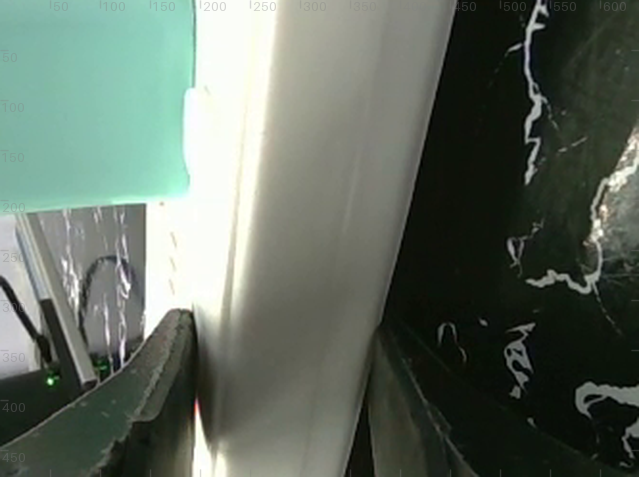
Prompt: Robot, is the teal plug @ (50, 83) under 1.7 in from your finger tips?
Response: No

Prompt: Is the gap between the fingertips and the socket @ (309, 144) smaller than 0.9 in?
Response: No

